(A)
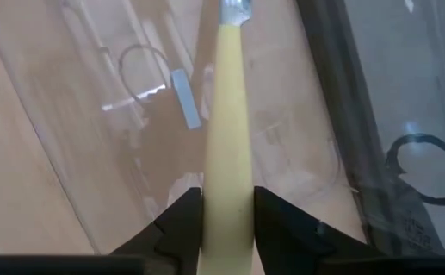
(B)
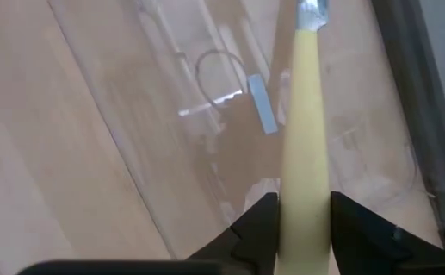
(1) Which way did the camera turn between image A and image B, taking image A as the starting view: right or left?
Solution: Left.
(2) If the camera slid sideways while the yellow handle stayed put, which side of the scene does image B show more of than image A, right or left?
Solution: Left.
